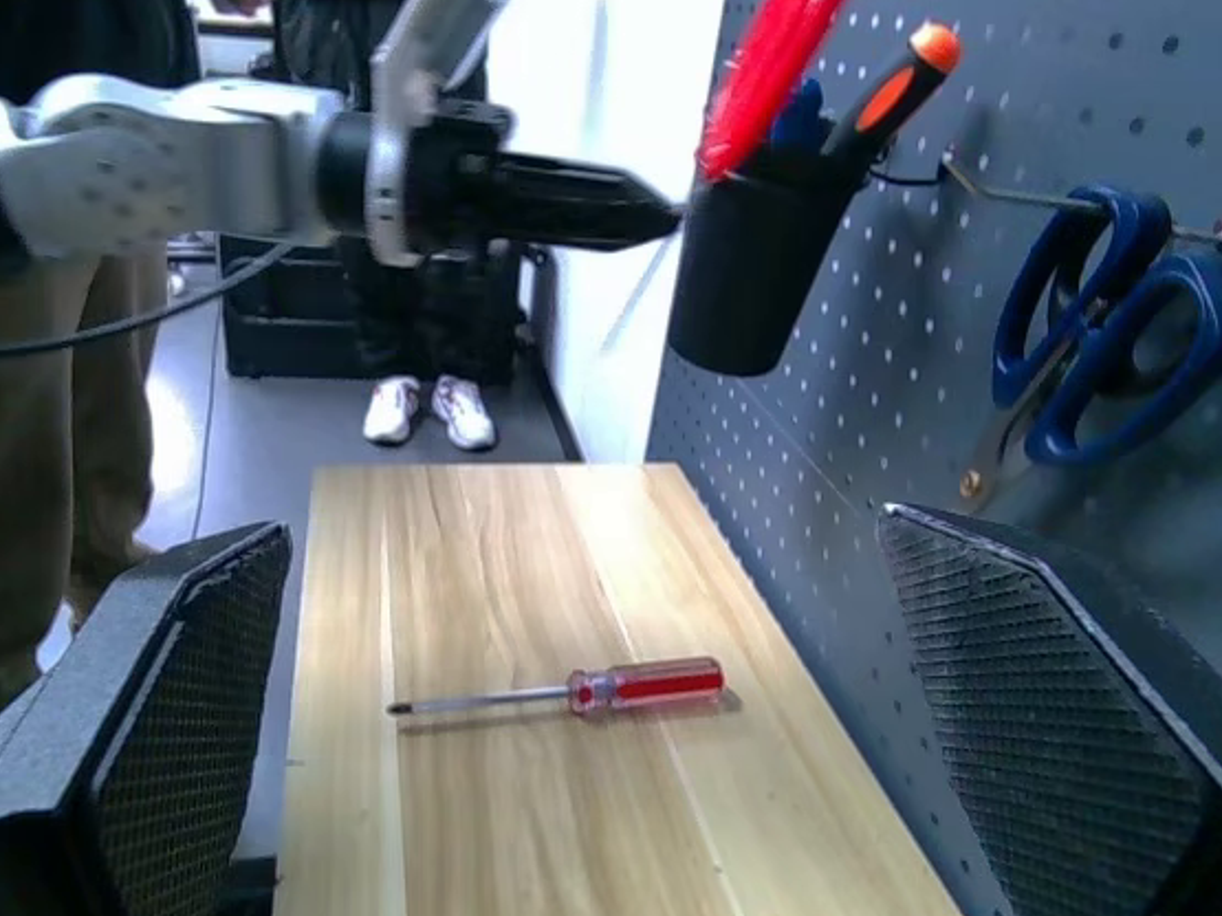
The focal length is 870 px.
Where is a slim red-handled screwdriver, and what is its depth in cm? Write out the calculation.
Location: (663, 679)
Opposite edges: (395, 715), (721, 676)
Size in the image = √((721 − 395)² + (715 − 676)²) = 328 px
Actual size ≈ 17.1 cm
Distance from the camera = focal length × actual size / size in the image = 870 × 17.1 / 328 = 45.4 cm
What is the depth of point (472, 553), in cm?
57.2
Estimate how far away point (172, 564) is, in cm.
8.2
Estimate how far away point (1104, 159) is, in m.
0.298
